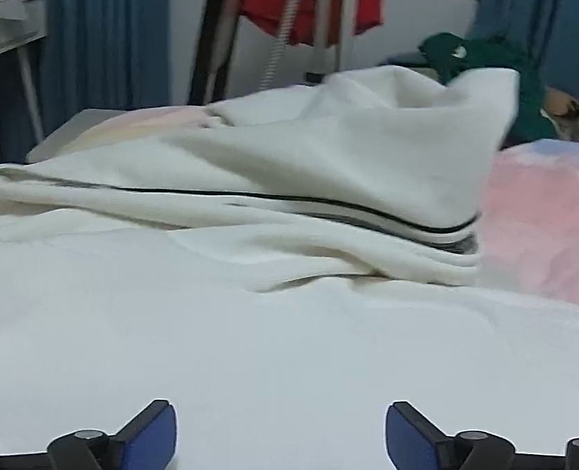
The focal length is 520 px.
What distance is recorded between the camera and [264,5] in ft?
4.410

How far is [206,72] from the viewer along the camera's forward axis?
106.8 cm

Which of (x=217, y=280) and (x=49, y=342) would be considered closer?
(x=49, y=342)

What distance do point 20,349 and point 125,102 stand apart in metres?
1.758

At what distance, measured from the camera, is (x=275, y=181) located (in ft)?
1.392

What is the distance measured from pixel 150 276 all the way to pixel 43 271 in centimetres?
6.5

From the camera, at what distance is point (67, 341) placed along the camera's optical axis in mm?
238

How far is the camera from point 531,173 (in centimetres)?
64.4

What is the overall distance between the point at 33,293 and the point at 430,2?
6.009 ft

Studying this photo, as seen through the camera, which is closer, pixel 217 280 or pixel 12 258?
pixel 12 258

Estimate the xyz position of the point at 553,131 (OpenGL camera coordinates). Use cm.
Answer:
(77.9, 32.3, -137.5)

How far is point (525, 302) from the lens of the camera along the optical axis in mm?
360

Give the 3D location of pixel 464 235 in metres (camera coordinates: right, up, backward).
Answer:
(0.132, 0.001, -0.376)

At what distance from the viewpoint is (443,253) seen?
0.366 meters

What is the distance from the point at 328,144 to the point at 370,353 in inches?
7.29

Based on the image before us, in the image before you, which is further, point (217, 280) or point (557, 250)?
point (557, 250)

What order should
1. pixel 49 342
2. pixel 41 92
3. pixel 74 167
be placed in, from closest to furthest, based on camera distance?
pixel 49 342 → pixel 74 167 → pixel 41 92

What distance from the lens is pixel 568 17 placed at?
5.277 feet

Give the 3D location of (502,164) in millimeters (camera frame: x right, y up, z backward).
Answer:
(289, 100, -658)

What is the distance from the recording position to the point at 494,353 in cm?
29.6

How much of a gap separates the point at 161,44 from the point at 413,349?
172.3 cm

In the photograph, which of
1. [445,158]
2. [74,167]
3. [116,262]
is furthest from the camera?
[74,167]

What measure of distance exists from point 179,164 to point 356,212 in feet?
0.539
